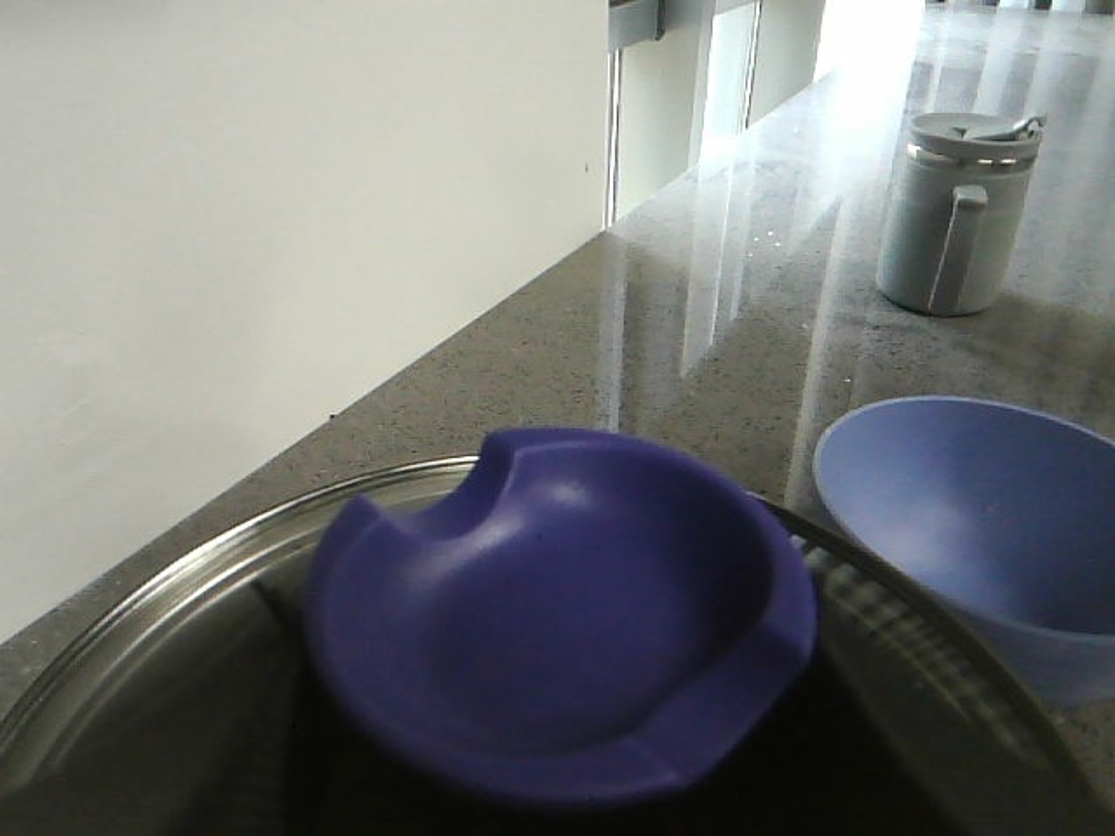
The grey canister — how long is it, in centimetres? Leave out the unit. 14.4
